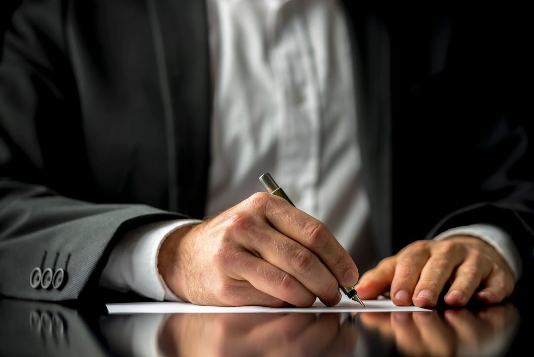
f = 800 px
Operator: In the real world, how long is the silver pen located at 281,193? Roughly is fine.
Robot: Approx. 130 mm
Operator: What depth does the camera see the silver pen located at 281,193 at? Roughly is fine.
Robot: Approx. 634 mm
